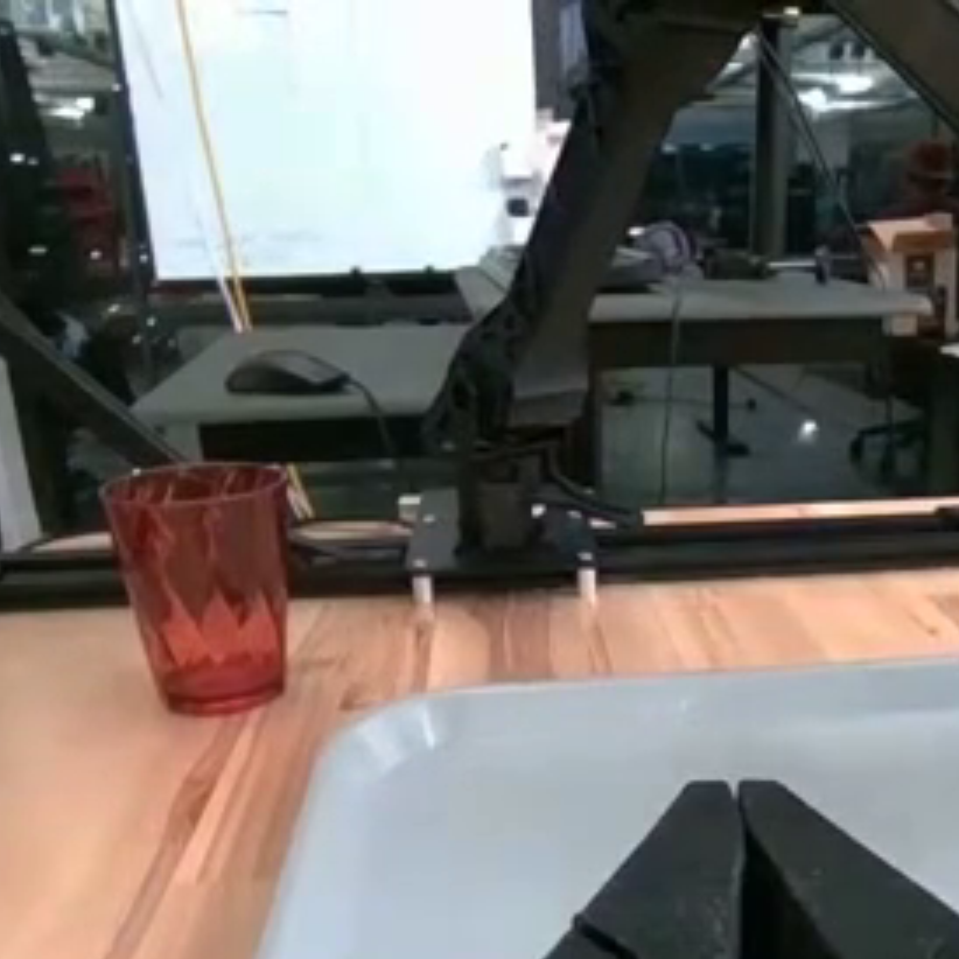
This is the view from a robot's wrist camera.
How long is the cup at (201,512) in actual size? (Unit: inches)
5
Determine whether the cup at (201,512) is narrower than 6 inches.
Yes
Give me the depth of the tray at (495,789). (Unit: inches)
19
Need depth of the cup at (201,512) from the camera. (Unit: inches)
20
